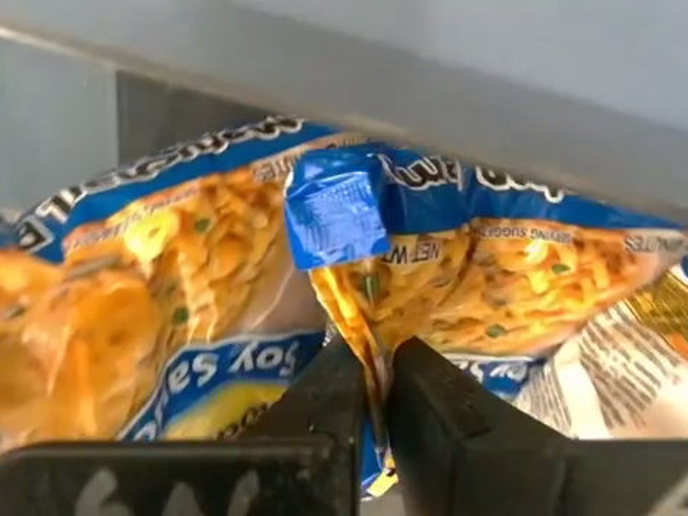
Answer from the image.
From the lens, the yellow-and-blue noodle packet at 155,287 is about 85 mm away.
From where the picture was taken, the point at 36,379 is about 74 mm away.
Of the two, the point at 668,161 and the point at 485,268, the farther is the point at 668,161.
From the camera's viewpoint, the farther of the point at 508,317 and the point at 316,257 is the point at 508,317.
